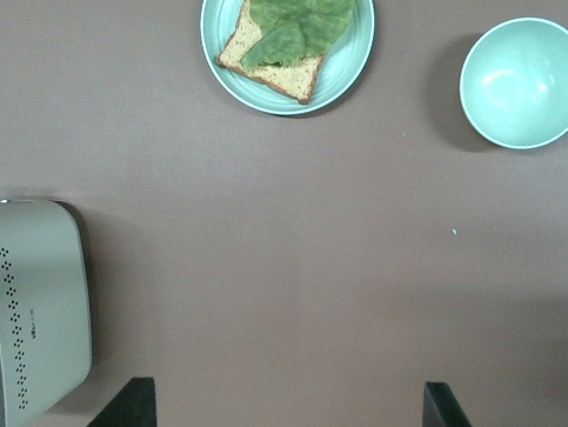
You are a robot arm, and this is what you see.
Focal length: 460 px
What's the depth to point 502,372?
The camera is 54.7 cm from point 502,372.

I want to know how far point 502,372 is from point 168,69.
Just about 56.0 cm.

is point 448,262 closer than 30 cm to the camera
no

